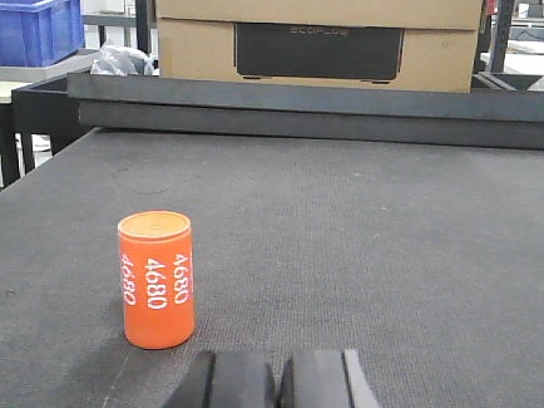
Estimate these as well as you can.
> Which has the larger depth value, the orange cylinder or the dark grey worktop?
the dark grey worktop
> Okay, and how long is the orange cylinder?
9.0 cm
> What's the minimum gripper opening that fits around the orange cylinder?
4.4 cm
